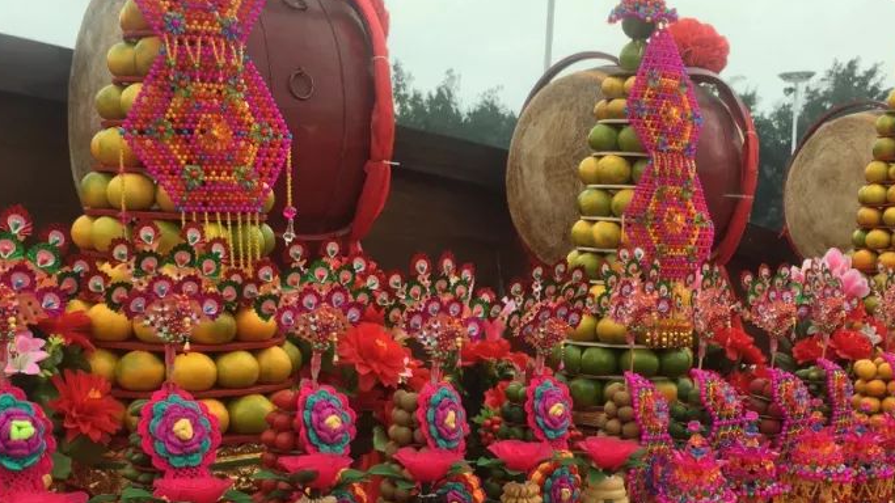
What's the depth to the large drum at (300, 83)? No need to be exact.

2.4 metres

What's the depth to the crocheted flower ornament at (177, 432)? No need to be exact.

1.6 metres

What's the depth to the spot at (333, 131)? No need to be exact.

2.4 metres

What's the depth to the spot at (326, 130)? No need to be exact.

2.4 metres

What's the depth to the spot at (506, 425)? No need to be exact.

2.2 metres

What's the depth to the spot at (672, 265)? No need to be exact.

2.6 metres

Now find how far the crocheted flower ornament at (177, 432) is from the large drum at (300, 83). No need to be exact.

1.0 metres

Q: distance between the spot at (326, 130) and the spot at (672, 265)? No need to be exact.

0.7 metres

